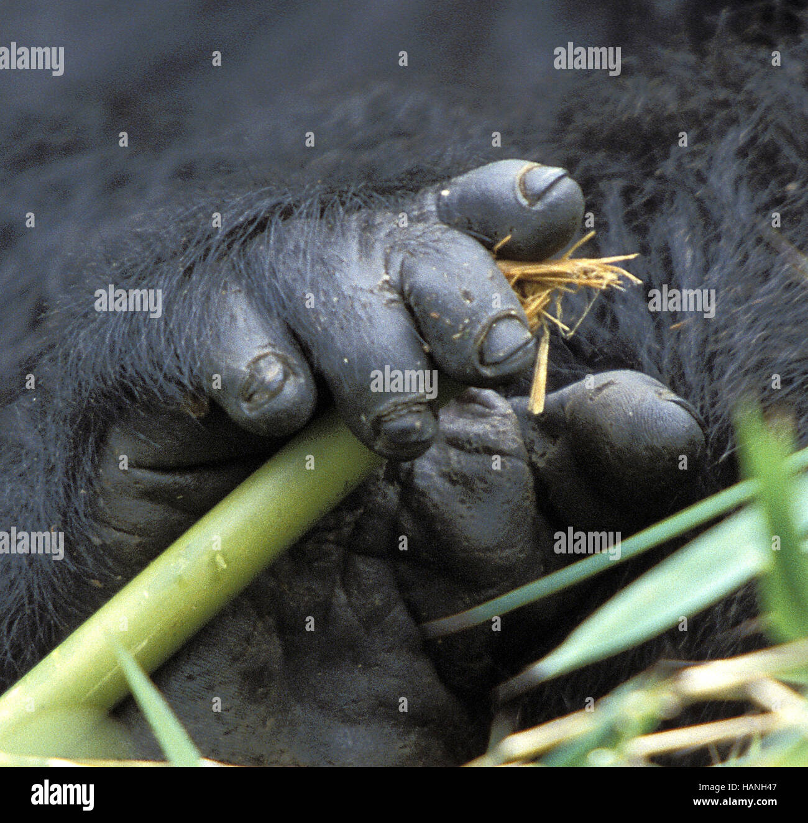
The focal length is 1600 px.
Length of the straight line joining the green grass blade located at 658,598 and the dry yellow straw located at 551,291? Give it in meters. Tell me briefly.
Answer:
Best guess: 0.202m.
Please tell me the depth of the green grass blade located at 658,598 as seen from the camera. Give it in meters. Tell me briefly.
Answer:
Maybe 0.365m.
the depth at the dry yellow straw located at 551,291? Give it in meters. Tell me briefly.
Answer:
Somewhere near 0.549m.
